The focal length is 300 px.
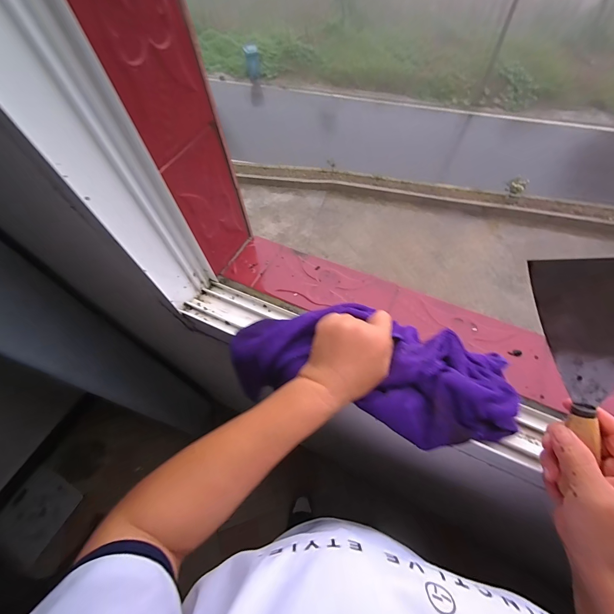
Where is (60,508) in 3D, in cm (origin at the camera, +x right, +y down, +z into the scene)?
(-94.8, 77.7, 116.8)

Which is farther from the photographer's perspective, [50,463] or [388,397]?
[50,463]

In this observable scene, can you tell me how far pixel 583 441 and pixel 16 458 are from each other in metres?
1.79

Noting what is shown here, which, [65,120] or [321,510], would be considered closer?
[65,120]

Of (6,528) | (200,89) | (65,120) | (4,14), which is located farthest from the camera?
(6,528)

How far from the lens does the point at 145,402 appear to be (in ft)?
2.78

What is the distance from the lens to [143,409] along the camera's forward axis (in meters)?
0.84

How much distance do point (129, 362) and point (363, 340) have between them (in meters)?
0.72

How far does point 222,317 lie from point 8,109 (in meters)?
0.28

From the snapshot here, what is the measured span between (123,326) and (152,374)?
188 mm

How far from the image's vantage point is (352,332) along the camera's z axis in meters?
0.31

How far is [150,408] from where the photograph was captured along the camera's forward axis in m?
0.86

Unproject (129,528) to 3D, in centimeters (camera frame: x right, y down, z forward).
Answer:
(-14.7, 18.3, 25.1)

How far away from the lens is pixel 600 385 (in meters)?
0.25

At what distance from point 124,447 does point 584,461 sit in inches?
60.84

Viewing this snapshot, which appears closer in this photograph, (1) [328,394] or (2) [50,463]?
(1) [328,394]

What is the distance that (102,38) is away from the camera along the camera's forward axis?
0.23 m

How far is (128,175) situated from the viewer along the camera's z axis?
285 millimetres

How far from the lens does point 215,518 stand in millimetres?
274

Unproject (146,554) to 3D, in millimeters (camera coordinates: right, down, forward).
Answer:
(-118, 183, 224)

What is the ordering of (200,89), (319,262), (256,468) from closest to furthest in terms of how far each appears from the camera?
1. (256,468)
2. (200,89)
3. (319,262)

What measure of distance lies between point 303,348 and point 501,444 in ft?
0.78

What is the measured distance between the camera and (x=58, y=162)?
0.760 ft
